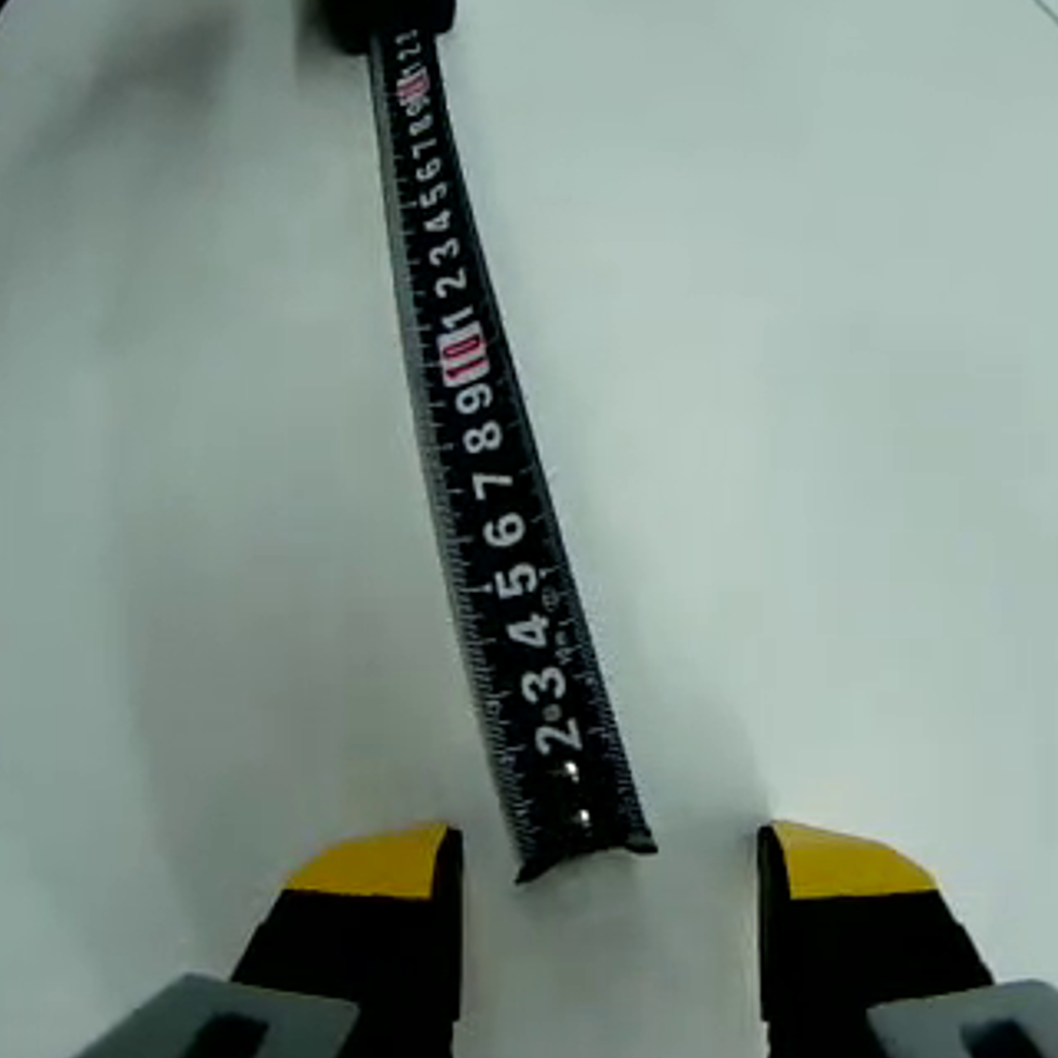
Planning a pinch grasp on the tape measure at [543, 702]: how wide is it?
~2 cm
